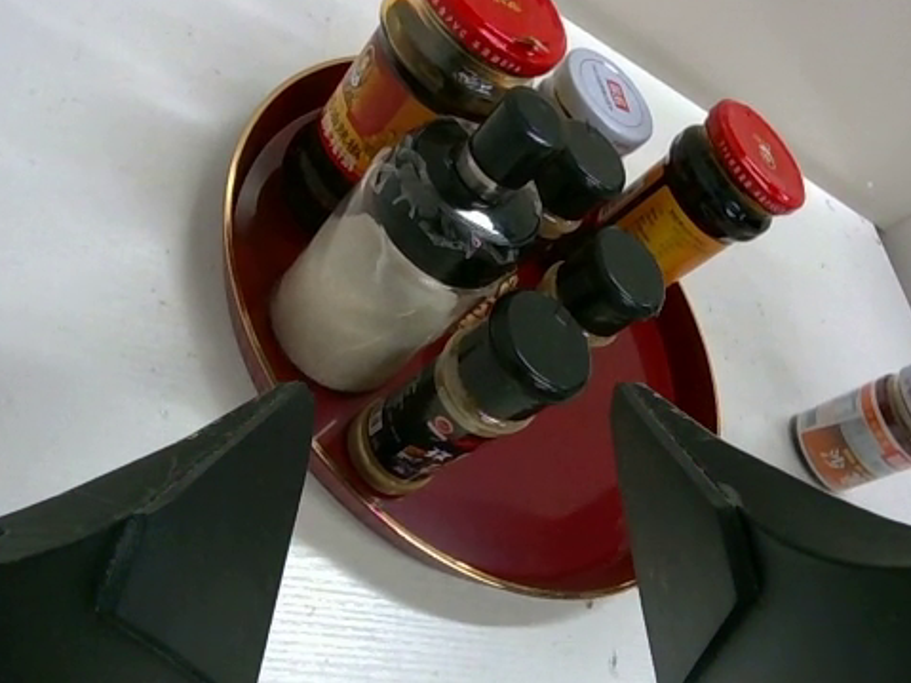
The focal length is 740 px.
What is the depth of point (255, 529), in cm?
11.7
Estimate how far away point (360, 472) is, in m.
0.29
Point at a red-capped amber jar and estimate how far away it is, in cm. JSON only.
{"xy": [468, 25], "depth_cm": 25.3}
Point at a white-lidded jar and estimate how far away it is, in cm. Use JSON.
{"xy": [586, 86], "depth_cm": 36.8}
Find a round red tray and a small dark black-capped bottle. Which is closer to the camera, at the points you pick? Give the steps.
Round red tray: pixel (523, 516), depth ≈ 33.8 cm
Small dark black-capped bottle: pixel (516, 364), depth ≈ 22.7 cm
Depths: 22.7 < 33.8
Closer: small dark black-capped bottle
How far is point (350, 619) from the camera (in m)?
0.27
